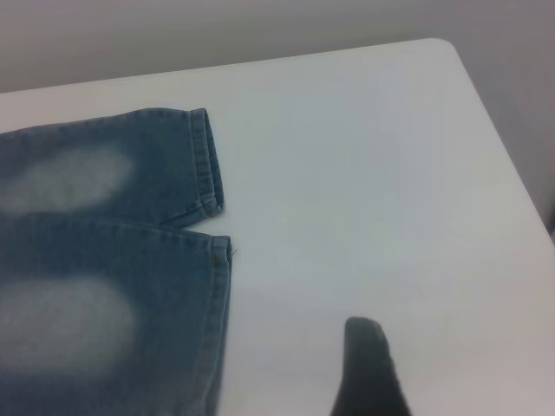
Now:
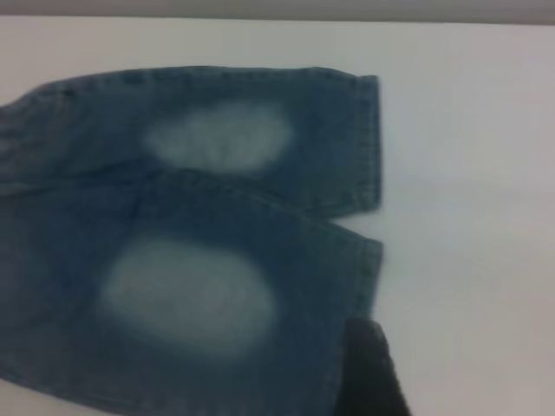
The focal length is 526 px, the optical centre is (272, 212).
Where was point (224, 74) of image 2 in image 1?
[60, 128]
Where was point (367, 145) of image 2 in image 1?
[204, 163]
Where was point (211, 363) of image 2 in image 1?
[77, 383]
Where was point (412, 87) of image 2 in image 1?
[236, 112]
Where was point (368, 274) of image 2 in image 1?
[220, 265]
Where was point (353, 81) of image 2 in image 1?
[184, 114]
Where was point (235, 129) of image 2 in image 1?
[77, 171]
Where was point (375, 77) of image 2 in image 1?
[203, 109]
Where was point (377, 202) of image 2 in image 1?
[221, 206]
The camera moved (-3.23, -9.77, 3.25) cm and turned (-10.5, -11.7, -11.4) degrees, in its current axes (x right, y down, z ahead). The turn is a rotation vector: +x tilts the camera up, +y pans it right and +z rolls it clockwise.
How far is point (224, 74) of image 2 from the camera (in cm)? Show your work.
Match in image 1: (60, 128)
Lens distortion: small
Corrected for the turn = (60, 128) rotated by (10.5, 11.7, 11.4) degrees = (199, 3)
Shift in y = 3 - 74 = -71 px
Pixels from centre = 3 - 212 = -209 px
Depth = (focal length * move down - pixels from centre * move ahead) / shift = (526 * (-9.77) - (-209) * 3.25) / (-71) = (-5139.02 - (-679.25)) / (-71) = -4459.77 / (-71) = 62.8 cm
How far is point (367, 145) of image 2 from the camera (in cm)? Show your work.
Match in image 1: (204, 163)
Lens distortion: small
Corrected for the turn = (204, 163) rotated by (10.5, 11.7, 11.4) degrees = (332, 61)
Shift in y = 61 - 145 = -84 px
Pixels from centre = 61 - 212 = -151 px
Depth = (focal length * move down - pixels from centre * move ahead) / shift = (526 * (-9.77) - (-151) * 3.25) / (-84) = (-5139.02 - (-490.75)) / (-84) = -4648.27 / (-84) = 55.3 cm
